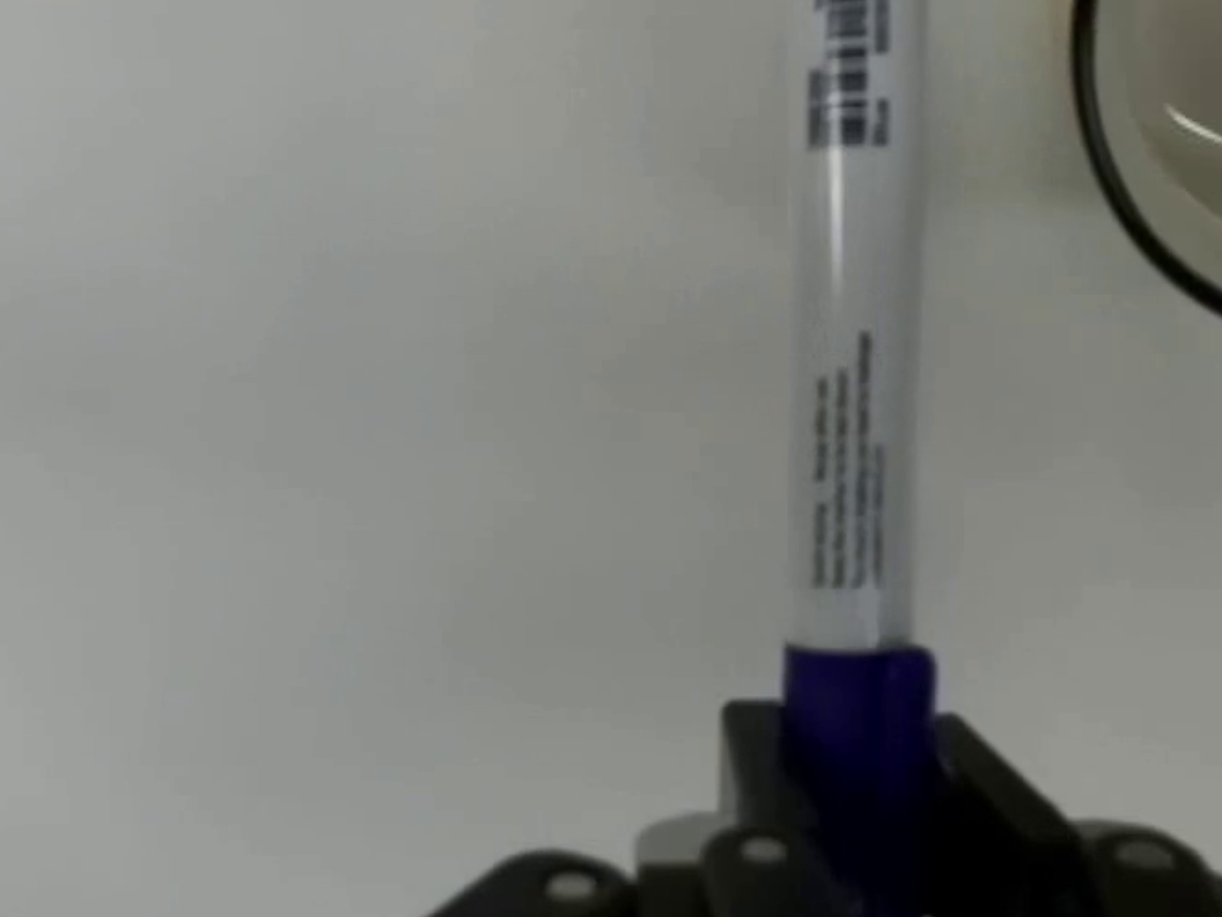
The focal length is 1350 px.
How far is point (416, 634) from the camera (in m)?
0.350
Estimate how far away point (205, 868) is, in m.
0.407
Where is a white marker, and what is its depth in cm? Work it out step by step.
Position in the image: (860, 32)
Edges: (798, 309), (918, 312)
Size in the image = sqrt((918 - 798)**2 + (312 - 309)**2) = 120 px
Actual size ~ 1.3 cm
Distance = focal length * actual size / size in the image = 1350 * 1.3 / 120 = 14.6 cm
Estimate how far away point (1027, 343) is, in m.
0.284
